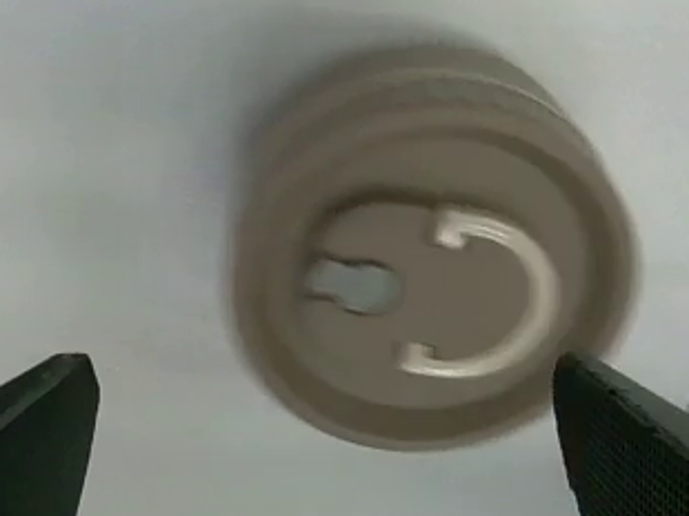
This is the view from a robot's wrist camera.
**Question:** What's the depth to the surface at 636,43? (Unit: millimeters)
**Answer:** 269 mm

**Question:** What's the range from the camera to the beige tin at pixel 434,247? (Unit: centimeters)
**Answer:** 23.4 cm

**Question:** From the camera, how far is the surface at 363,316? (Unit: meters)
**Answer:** 0.245 m

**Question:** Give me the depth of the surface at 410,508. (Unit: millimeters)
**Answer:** 373 mm

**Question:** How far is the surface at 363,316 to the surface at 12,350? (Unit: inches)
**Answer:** 6.0 in

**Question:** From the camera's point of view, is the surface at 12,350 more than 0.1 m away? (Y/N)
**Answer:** Y

